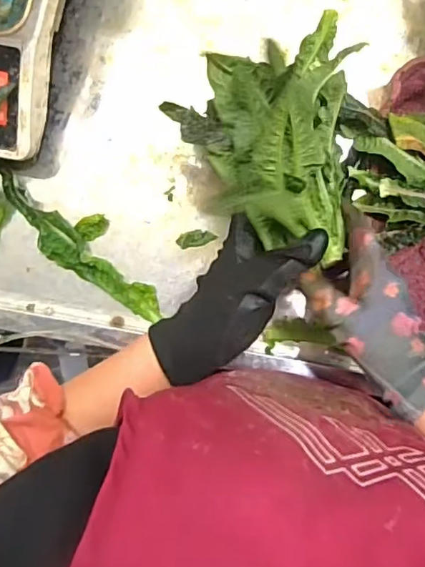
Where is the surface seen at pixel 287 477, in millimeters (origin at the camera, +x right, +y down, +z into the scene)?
(36, 83, 261)

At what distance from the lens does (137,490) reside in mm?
240

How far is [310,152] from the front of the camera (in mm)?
383

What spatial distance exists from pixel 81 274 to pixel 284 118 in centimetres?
25.6

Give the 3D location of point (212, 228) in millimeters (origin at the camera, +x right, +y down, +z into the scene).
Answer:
(1, -57, 503)

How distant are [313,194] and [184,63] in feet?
0.675

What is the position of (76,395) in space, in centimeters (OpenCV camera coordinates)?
(-9.0, 6.9, 38.9)

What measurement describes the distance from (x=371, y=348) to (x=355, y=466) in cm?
11.0

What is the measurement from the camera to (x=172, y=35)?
489 millimetres

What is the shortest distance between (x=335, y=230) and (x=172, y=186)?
17.2cm

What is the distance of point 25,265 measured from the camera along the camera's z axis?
1.694ft

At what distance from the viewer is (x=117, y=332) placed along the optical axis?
19.74 inches

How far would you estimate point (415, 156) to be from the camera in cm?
47.0

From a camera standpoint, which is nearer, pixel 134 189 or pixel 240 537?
pixel 240 537

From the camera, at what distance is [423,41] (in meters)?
0.474

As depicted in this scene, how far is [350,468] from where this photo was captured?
27.7 centimetres

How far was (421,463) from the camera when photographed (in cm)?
29.7

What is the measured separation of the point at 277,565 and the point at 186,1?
0.469 meters

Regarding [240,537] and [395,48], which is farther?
[395,48]
